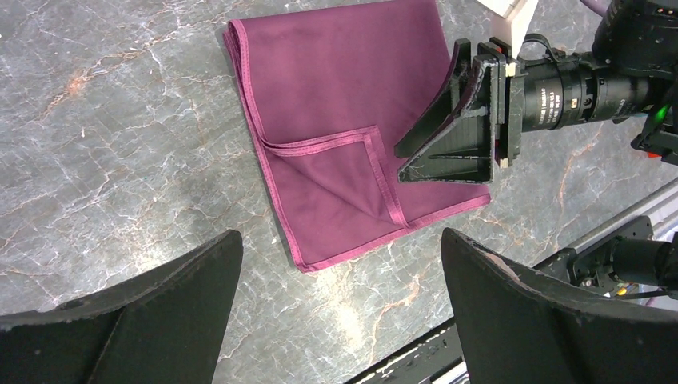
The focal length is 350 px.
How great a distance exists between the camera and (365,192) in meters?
0.360

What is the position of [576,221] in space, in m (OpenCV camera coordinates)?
(0.331, 0.040, 0.490)

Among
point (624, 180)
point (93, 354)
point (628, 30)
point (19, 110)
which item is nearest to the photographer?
point (93, 354)

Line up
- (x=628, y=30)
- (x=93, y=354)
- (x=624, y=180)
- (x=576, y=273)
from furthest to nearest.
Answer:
(x=624, y=180), (x=576, y=273), (x=628, y=30), (x=93, y=354)

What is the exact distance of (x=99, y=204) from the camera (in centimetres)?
27.0

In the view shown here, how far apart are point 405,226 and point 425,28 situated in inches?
8.95

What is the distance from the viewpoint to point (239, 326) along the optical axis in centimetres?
30.7

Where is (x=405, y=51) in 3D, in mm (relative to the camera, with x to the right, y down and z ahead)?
(68, -158, 384)

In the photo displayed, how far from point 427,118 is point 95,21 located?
291 mm

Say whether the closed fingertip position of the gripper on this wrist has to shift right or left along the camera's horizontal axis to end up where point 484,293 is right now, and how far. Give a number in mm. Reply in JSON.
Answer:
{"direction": "right", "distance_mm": 43}

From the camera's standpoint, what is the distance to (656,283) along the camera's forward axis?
0.448 metres

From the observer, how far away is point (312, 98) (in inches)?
13.39

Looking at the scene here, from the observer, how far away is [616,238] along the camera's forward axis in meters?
0.504

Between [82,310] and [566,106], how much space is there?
0.311 metres

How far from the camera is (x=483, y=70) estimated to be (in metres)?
0.240

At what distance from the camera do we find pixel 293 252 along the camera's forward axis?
0.323 m

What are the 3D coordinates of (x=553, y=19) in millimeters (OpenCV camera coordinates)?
(298, -247, 487)

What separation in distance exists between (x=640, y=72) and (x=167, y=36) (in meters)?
0.365

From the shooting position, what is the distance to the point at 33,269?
0.252m

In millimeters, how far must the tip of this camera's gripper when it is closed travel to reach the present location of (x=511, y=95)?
185

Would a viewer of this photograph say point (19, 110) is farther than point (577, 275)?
No

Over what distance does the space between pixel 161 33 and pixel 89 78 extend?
0.068 meters

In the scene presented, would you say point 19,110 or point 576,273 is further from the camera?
point 576,273

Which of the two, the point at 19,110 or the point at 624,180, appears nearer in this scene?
the point at 19,110

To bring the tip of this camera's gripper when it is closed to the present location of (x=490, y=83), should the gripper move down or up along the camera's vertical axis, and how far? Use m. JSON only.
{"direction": "up", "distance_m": 0.097}

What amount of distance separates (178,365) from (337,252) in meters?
0.258

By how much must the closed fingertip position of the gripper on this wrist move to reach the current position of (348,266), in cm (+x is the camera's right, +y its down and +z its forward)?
(0.6, 5.6, 20.2)
